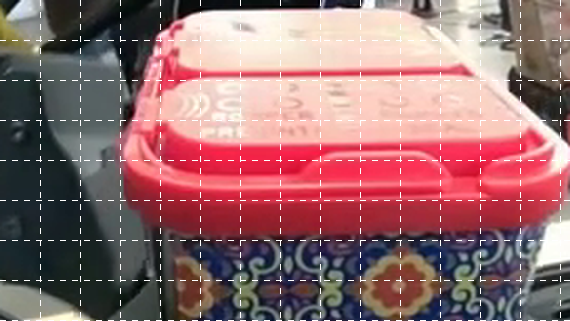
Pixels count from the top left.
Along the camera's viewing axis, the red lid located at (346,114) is 7cm out.
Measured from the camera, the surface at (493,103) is 8cm away.
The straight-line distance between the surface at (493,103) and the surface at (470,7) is 494cm.
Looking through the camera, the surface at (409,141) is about 7cm away.
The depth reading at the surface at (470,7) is 475cm.
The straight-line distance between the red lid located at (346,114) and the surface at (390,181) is 1cm.
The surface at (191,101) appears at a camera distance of 8cm.
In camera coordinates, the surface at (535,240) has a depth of 7cm.
